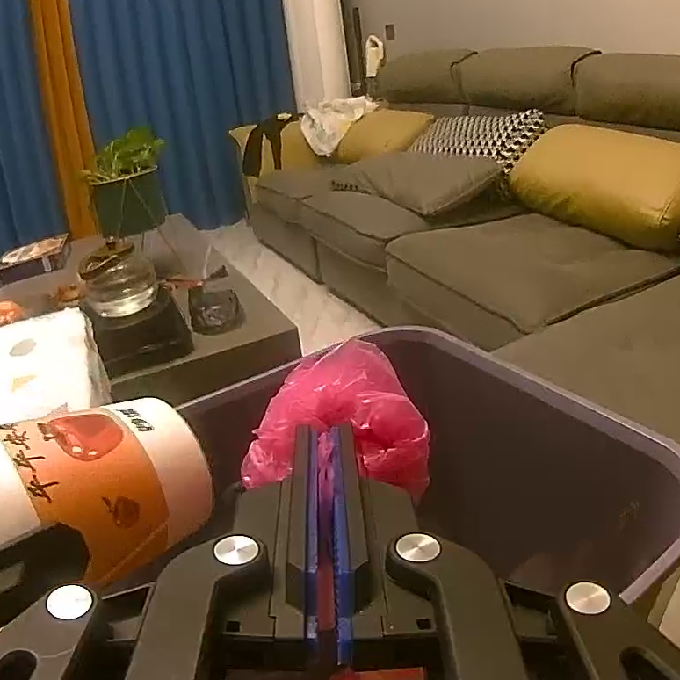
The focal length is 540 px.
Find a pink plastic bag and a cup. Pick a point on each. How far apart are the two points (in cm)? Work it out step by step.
Pink plastic bag: at (351, 386), depth: about 15.7 cm
Cup: at (122, 473), depth: about 14.7 cm
Difference in the image plane: about 7.2 cm
Depth difference = 15.7 - 14.7 = 1.0 cm
Total distance = sqrt(difference in the image plane^2 + depth difference^2) = sqrt(7.2^2 + 1.0^2) = 7.3 cm
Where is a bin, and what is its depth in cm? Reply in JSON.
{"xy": [561, 492], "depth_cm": 23.1}
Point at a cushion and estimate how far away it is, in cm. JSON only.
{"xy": [630, 187], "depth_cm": 122.6}
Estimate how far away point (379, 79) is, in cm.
280.0
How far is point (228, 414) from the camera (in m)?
0.30
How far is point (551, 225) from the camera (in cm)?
146.2
